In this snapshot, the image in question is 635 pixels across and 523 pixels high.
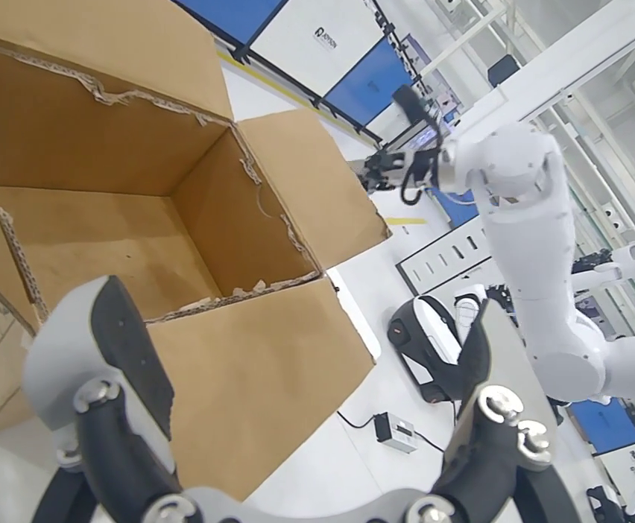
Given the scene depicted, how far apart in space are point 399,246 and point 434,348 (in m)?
1.737

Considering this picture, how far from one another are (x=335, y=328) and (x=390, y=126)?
5.756 metres

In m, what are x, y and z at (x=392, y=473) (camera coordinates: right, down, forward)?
(0.349, 0.982, 1.581)

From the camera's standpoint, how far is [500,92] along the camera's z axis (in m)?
5.812

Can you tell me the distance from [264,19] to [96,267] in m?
3.122

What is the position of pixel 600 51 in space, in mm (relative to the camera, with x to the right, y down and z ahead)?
(4015, -2996, 5072)

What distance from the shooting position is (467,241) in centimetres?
300.0

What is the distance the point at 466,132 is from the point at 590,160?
2.087 m

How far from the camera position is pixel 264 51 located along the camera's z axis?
311.4 cm

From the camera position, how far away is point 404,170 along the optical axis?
21.61 inches

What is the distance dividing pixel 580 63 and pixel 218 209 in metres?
6.768

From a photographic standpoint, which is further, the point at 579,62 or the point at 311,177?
the point at 579,62

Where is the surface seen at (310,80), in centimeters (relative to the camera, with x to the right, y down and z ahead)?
(-7.5, -186.3, 374.9)

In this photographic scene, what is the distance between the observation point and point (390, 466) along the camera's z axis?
1606mm

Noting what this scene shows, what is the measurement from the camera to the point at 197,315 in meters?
0.247

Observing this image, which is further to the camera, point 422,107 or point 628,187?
point 628,187

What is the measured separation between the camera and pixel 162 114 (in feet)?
1.236

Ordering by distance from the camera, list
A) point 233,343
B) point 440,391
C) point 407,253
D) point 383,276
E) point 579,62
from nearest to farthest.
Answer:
point 233,343, point 440,391, point 383,276, point 407,253, point 579,62

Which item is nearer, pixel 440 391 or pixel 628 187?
pixel 440 391

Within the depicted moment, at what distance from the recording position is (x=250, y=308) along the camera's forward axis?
295 mm

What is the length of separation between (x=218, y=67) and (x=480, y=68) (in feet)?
22.539

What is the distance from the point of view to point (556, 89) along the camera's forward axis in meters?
5.434

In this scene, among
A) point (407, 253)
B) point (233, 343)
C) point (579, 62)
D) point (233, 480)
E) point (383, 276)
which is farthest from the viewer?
point (579, 62)
